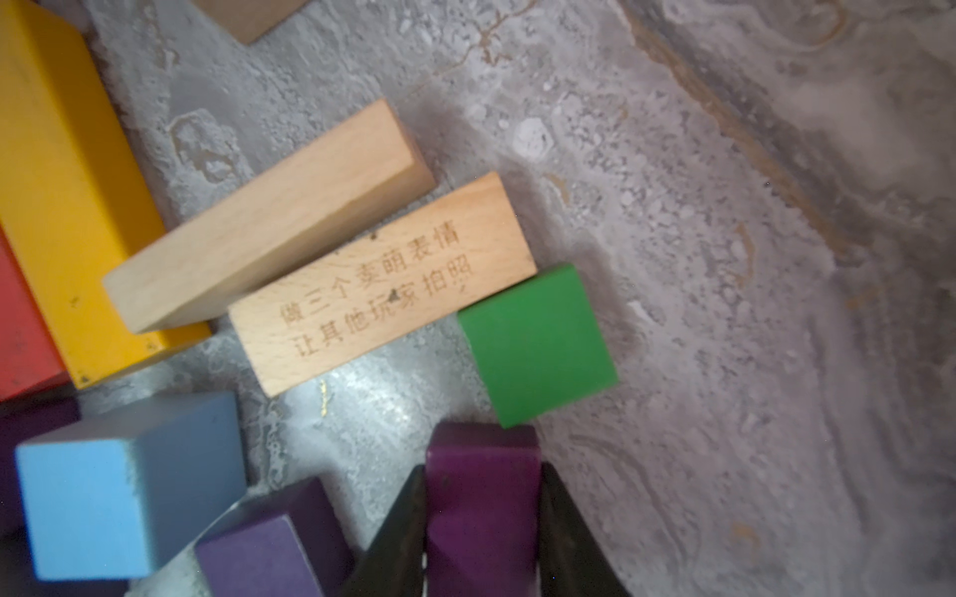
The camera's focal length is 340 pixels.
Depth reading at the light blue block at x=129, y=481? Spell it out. three inches
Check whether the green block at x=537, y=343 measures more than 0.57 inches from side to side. yes
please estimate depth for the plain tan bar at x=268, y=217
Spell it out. three inches
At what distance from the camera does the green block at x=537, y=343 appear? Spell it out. three inches
